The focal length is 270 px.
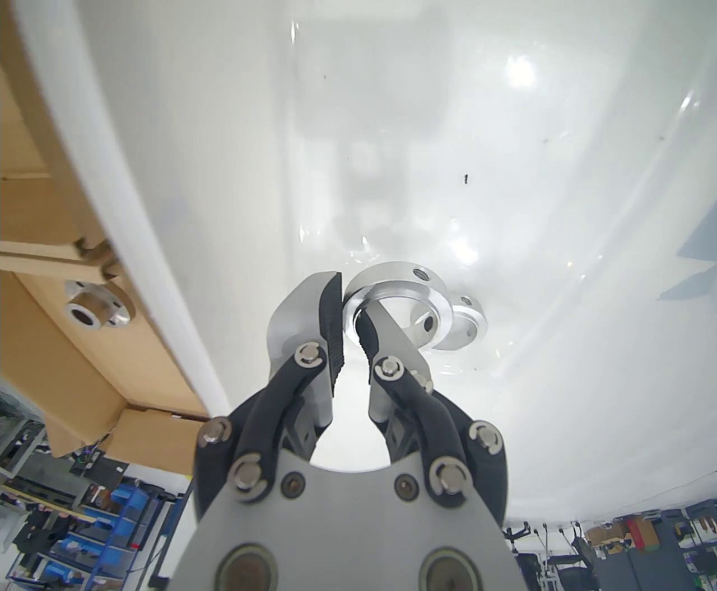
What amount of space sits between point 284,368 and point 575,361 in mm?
238

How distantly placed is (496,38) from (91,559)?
20.360ft

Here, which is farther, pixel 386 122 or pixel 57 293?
pixel 57 293

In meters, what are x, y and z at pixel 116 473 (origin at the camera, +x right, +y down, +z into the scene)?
(-2.645, 1.975, 2.810)

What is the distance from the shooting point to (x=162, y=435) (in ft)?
1.10

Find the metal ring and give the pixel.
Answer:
(409, 281)

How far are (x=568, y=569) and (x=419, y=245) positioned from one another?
508.9 centimetres

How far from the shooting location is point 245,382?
10.00 inches

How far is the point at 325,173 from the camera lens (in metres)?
0.13

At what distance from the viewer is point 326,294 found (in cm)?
11.0

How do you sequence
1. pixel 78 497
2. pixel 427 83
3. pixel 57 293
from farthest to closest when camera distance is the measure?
pixel 78 497
pixel 57 293
pixel 427 83

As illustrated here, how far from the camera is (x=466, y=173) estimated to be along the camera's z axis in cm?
12.6

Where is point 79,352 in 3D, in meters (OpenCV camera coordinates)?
(-0.305, 0.060, 0.283)

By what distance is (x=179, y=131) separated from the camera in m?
0.13

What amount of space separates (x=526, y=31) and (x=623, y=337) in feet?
0.69

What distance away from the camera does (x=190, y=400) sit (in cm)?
32.1

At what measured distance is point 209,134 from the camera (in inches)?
5.03

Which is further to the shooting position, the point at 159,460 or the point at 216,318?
the point at 159,460
